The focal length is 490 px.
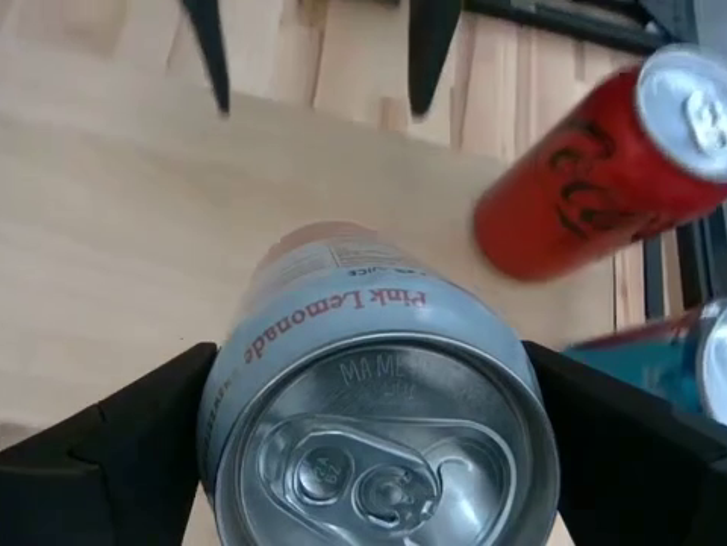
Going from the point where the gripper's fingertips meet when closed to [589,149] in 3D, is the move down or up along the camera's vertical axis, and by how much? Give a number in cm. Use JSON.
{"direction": "up", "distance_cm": 6.7}

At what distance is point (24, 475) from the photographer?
0.045 m

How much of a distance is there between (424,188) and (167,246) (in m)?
0.146

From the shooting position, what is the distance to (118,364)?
0.711 ft

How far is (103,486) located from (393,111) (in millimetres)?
454

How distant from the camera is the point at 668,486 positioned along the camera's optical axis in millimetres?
66

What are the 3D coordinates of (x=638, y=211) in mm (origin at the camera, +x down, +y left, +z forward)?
(-24, -105, 196)

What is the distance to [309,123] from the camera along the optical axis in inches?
10.97

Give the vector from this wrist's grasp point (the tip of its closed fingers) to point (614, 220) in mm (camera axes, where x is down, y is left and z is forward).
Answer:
(-40, -99, 96)

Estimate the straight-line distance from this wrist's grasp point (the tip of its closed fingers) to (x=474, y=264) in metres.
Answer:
0.183

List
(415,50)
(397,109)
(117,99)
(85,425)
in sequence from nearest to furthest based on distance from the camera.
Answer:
(85,425) < (415,50) < (117,99) < (397,109)

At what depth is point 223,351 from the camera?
0.284ft

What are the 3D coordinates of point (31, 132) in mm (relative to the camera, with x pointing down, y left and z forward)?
(-72, 170, 236)

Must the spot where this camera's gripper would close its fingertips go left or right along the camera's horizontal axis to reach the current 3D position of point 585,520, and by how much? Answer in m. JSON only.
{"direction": "right", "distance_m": 0.035}

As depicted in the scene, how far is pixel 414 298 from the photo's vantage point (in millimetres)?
82

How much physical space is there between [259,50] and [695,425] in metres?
0.468

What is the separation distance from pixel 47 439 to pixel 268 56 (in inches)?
17.93

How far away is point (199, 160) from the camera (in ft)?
0.842

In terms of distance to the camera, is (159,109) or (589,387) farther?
(159,109)

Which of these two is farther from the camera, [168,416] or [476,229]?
[476,229]

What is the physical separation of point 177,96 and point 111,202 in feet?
0.236

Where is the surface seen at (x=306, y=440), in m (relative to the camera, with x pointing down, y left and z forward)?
(0.027, 0.009, 0.078)

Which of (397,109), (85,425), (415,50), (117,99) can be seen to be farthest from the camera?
(397,109)

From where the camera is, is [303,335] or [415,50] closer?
[303,335]

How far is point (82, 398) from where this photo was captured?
0.208m

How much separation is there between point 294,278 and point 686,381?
0.121m

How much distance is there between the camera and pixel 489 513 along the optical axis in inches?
3.34
